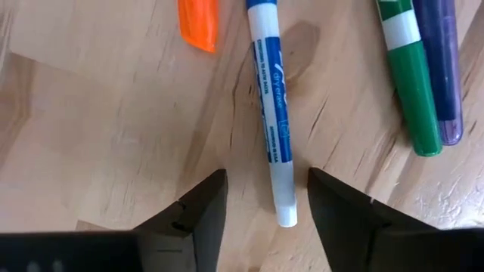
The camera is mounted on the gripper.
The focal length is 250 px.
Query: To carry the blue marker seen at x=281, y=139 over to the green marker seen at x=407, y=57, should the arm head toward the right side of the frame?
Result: yes
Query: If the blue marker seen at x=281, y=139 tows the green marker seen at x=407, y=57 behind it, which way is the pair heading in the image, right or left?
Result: left
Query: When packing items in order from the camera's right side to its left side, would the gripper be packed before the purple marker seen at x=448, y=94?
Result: no
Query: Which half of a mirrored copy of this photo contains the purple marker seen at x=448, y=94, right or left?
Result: left
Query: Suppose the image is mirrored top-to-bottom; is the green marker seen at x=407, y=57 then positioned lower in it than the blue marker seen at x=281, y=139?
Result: yes
